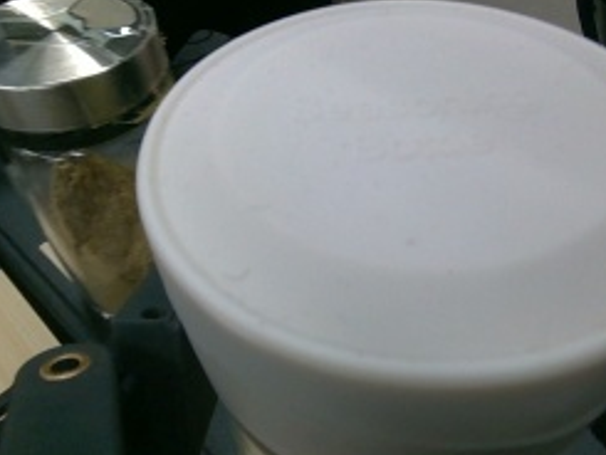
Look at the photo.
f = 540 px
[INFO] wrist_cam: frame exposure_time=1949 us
(1) which of the white-lidded jar at [431, 176] and the metal lid at [60, 40] does the camera see from farther away
Tell me briefly.
Solution: the metal lid
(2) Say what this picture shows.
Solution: A close view of a container with a round white top, with a clear jar holding something brown and some dark gripper parts beside it.
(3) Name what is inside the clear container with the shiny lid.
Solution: A brown substance
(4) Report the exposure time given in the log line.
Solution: The logged exposure time is 1949 us.
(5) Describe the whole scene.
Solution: A large, smooth white round top with faint raised markings fills most of the view. To its left is a clear jar with a shiny silver lid and brown contents, and a dark part with a brass-coloured ring sits at the lower left. The background is mostly dark, with a bit of pale wood-like surface at the left edge.
